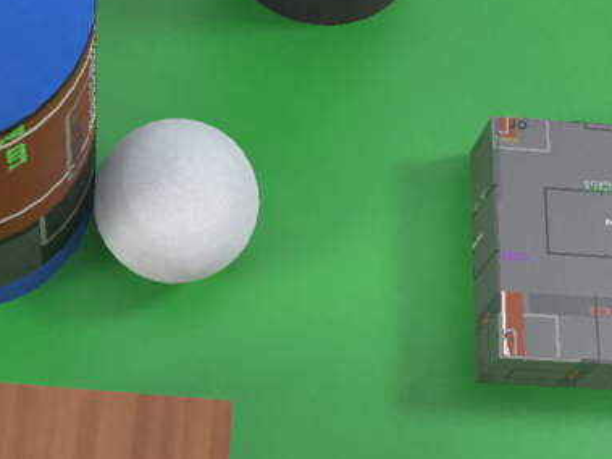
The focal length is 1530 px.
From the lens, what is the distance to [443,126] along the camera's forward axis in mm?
438

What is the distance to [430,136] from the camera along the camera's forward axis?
437mm

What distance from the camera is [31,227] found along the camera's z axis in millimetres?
363

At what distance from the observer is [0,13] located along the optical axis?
276mm

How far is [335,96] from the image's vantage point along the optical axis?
1.435 ft

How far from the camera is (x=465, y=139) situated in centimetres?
43.8

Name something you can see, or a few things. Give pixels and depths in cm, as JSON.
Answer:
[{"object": "ball", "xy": [176, 201], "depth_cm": 37.6}]
